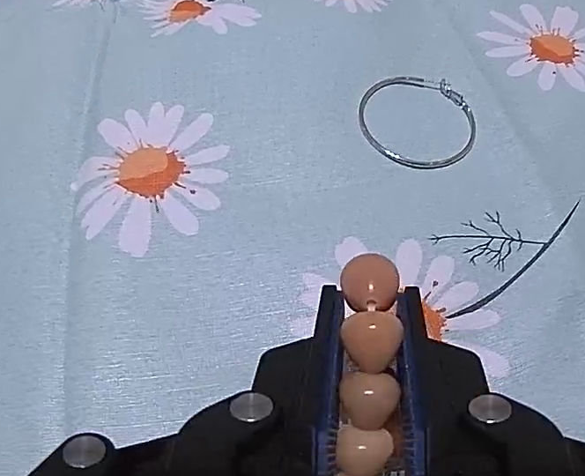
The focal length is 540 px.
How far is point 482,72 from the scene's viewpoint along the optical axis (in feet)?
0.690

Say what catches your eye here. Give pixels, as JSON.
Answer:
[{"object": "orange bead bracelet", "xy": [367, 345]}]

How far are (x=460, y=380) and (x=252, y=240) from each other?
9.7cm

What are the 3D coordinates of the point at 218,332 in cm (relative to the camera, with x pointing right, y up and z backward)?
(-2.2, -2.7, -15.3)

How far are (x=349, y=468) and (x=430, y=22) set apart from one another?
0.204m

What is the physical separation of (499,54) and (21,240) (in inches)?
8.25

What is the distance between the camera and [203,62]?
0.716 ft

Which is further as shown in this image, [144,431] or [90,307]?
[90,307]

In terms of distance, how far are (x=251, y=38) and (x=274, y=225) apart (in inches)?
3.88

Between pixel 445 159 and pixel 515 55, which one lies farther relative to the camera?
pixel 515 55

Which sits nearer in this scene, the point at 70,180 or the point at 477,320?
the point at 477,320

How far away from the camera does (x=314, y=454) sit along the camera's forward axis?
0.072 m

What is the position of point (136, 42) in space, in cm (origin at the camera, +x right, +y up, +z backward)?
(-7.4, 8.7, -23.1)

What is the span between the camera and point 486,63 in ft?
0.700

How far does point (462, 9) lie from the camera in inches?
9.30

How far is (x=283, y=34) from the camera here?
0.226 metres

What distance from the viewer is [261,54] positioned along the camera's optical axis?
0.218 m

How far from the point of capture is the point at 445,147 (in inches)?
7.40
